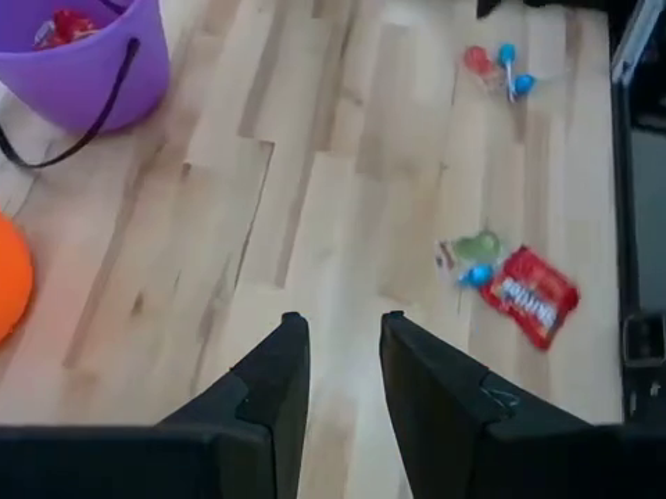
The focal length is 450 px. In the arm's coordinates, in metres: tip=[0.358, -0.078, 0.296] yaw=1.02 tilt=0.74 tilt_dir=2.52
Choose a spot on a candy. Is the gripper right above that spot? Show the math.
Candy: at (530, 291)
Spot straight below the gripper: (297, 407)
Gap right in the image ≈ 0.216 m
Gap up in the image ≈ 0.100 m
Image right, in the arm's axes = (cos(yaw), sin(yaw)) = (cos(1.02), sin(1.02)) = (0.523, 0.852)
Image up, in the arm's axes = (-sin(yaw), cos(yaw)) = (-0.852, 0.523)
Move = gap right × image right + gap up × image up = 0.216 × (0.523, 0.852) + 0.100 × (-0.852, 0.523) = (0.028, 0.236) m
New position = tip + move = (0.358, -0.078) + (0.028, 0.236) = (0.386, 0.158) m
Length of the move = √(0.028² + 0.236²) = 0.238 m
Lined up (within 0.02 m)? 0.238 ≥ 0.02, so no
